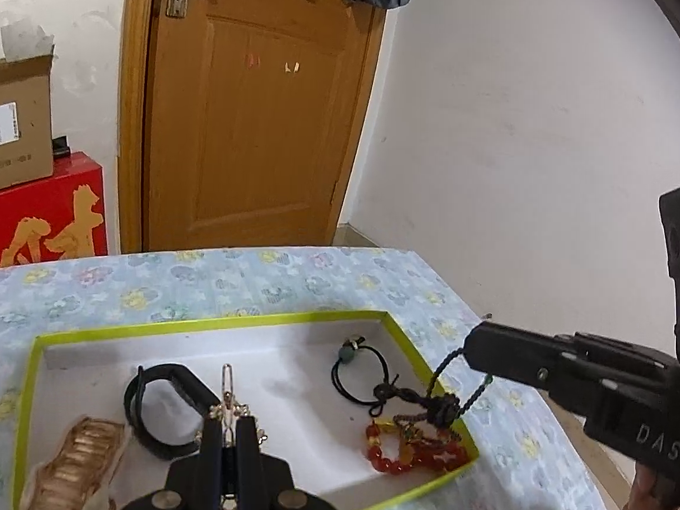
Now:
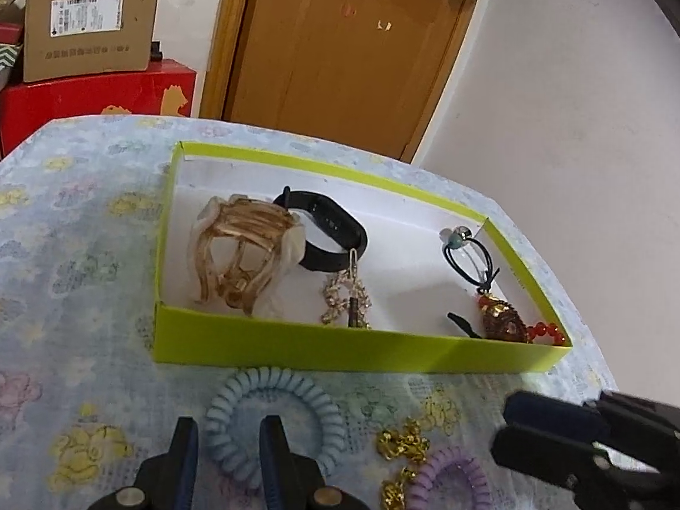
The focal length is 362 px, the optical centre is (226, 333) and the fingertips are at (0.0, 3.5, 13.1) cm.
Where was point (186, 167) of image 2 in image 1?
[50, 357]
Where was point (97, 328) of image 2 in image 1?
out of view
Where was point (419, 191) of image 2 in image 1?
[298, 311]
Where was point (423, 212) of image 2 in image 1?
[305, 333]
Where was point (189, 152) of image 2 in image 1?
[50, 343]
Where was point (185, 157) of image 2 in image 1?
[47, 349]
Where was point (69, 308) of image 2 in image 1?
out of view
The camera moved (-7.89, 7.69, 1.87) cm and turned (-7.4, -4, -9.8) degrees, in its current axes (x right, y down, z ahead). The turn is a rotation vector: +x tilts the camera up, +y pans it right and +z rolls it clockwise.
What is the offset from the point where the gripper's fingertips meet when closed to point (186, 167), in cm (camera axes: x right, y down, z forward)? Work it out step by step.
Same point in image 1: (50, 357)
Lens distortion: too large to triangulate
Depth ≈ 22.3 cm
Right of the camera ≈ -2.7 cm
Down from the camera ≈ -11.1 cm
From the fingertips = (right, down, depth) − fingertips = (-2.7, -11.1, 22.3) − (0.0, 3.5, 13.1) = (-2.7, -14.6, 9.2) cm
Between the fingers? no
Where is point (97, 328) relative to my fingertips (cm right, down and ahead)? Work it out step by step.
Same point in image 1: out of view, so can't triangulate
Depth ≈ 15.1 cm
Right of the camera ≈ -5.6 cm
Down from the camera ≈ -0.2 cm
From the fingertips = (right, down, depth) − fingertips = (-5.6, -0.2, 15.1) − (0.0, 3.5, 13.1) = (-5.6, -3.7, 2.0) cm
Between the fingers? no
